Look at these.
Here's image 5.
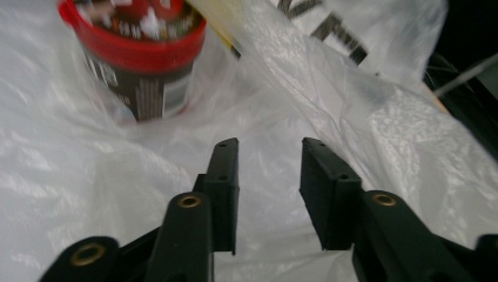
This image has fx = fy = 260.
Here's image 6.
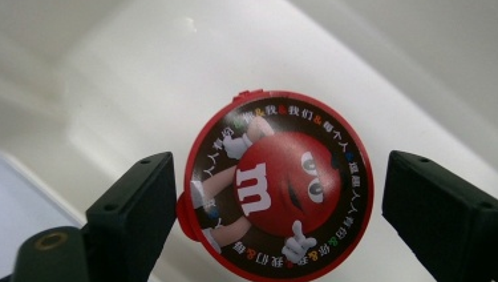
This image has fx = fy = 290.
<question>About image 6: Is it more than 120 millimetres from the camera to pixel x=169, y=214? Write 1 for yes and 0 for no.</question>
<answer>0</answer>
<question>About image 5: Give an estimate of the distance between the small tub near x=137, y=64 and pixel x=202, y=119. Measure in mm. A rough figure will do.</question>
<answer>They're about 72 millimetres apart.</answer>
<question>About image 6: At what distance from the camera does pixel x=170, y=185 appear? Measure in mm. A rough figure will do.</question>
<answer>The depth is 91 millimetres.</answer>
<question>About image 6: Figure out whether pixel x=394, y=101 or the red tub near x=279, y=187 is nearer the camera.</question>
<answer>It's the red tub near x=279, y=187.</answer>
